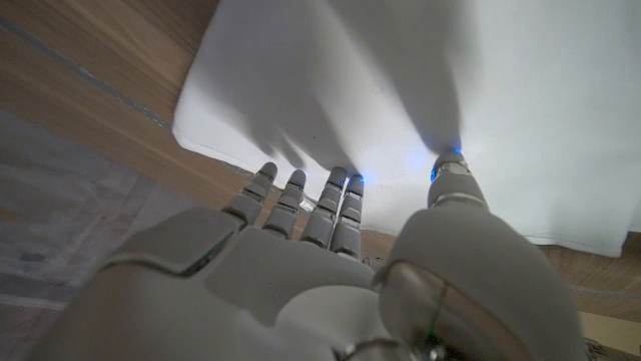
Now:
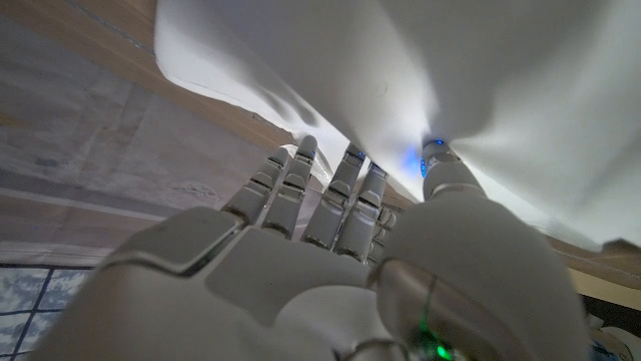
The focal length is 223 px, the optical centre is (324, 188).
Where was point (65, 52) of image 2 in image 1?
[83, 152]
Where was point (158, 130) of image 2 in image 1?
[157, 217]
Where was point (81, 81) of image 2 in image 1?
[91, 176]
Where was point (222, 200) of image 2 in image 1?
hidden
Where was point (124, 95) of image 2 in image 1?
[129, 186]
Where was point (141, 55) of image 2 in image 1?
[160, 135]
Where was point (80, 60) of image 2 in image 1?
[95, 158]
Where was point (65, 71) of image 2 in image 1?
[78, 168]
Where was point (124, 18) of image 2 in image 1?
[158, 95]
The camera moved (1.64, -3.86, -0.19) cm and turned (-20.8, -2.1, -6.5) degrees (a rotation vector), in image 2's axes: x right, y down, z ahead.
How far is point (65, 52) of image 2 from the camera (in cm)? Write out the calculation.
In image 1: (83, 152)
Lens distortion: small, but non-square pixels can throw off triangulation
Estimated depth ≈ 32.1 cm
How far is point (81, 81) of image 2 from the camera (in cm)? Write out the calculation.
In image 1: (91, 176)
Lens distortion: small, but non-square pixels can throw off triangulation
Estimated depth ≈ 33.7 cm
